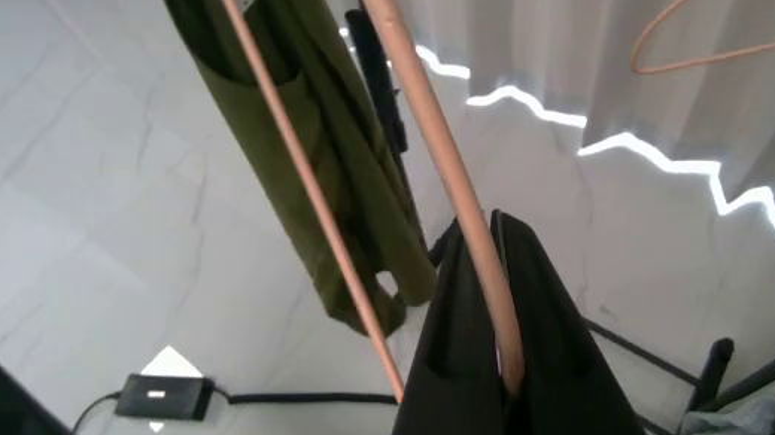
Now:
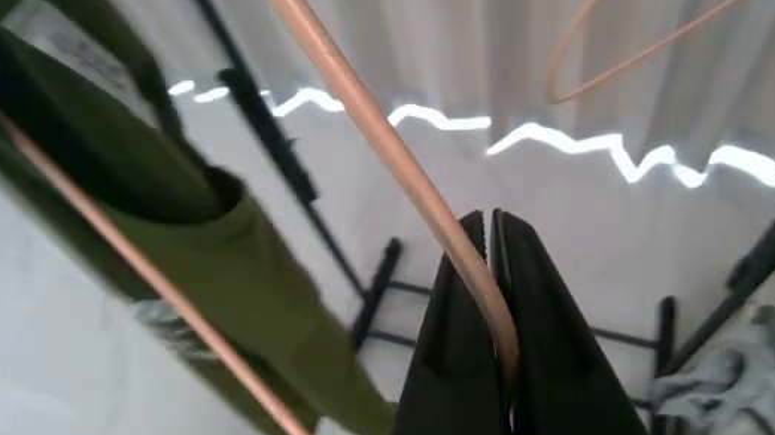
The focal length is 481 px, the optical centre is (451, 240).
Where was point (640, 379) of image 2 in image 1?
[672, 410]
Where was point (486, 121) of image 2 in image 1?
[582, 120]
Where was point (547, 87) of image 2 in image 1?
[658, 98]
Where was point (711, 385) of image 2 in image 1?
[745, 433]
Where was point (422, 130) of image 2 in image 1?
[519, 114]
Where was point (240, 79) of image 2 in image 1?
[363, 19]
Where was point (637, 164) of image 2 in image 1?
[730, 199]
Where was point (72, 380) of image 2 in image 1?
[155, 262]
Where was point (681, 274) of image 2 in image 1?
[746, 322]
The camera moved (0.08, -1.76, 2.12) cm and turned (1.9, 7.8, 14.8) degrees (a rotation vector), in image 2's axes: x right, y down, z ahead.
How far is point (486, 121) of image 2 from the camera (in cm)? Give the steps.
In image 1: (582, 120)
Lens distortion: small
Corrected for the turn = (582, 120) rotated by (-1.9, -7.8, -14.8) degrees = (482, 119)
Parallax in x = 482 - 486 = -4 px, too small to triangulate
Depth ≈ 152.1 cm
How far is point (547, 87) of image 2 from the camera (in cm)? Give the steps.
In image 1: (658, 98)
Lens distortion: small
Corrected for the turn = (658, 98) rotated by (-1.9, -7.8, -14.8) degrees = (545, 83)
Parallax in y = 83 - 87 = -4 px, too small to triangulate
Depth ≈ 133.8 cm
